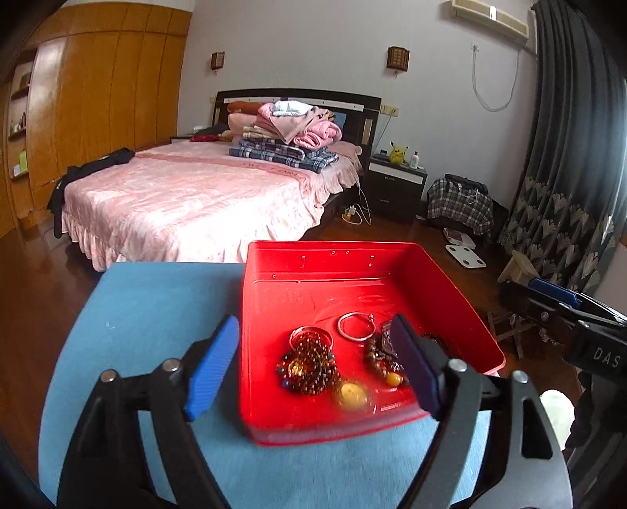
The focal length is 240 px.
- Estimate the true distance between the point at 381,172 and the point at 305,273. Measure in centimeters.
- 171.2cm
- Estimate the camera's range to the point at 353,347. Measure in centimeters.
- 25.9cm
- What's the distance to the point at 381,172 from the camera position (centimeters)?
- 180.2cm
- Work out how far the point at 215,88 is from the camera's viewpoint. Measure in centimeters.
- 228.8cm
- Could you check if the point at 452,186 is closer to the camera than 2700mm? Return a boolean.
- true
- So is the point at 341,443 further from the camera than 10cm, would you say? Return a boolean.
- true
